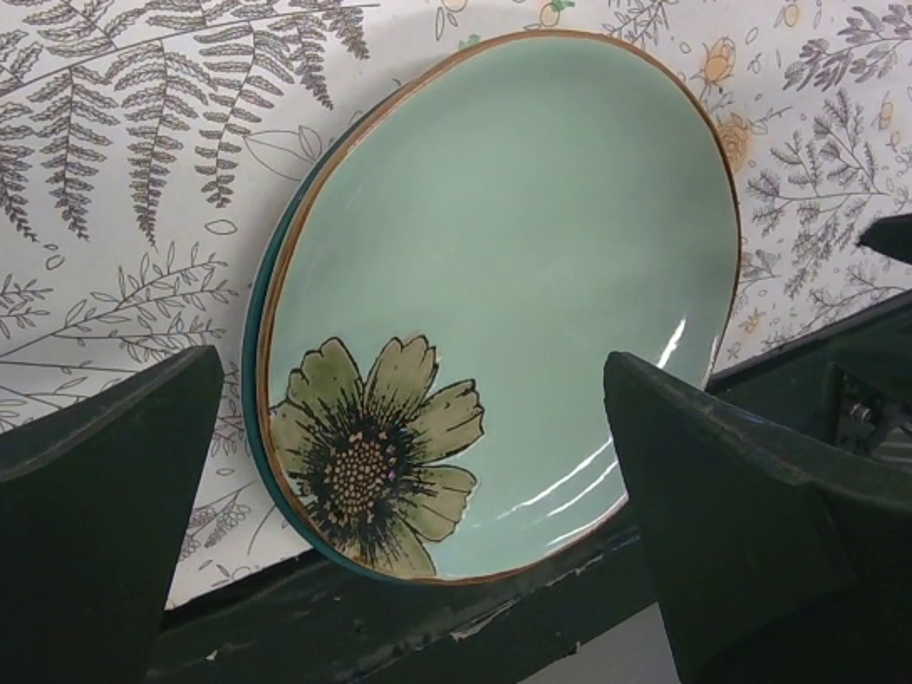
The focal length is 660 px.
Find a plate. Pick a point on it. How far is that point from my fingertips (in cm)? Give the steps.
Where the fingertips would meet: at (409, 367), depth ≈ 14.9 cm
Plate: at (513, 282), depth ≈ 23.6 cm
Forward = object depth - fingertip depth = 23.6 - 14.9 = 8.7 cm
Right of the fingertips ≈ 3.6 cm
Down from the fingertips ≈ -2.0 cm
Distance = sqrt(forward^2 + right^2 + down^2) = sqrt(8.7^2 + 3.6^2 + (-2.0)^2) = 9.6 cm
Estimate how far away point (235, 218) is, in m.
0.201
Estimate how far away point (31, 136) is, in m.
0.170
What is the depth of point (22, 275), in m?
0.178
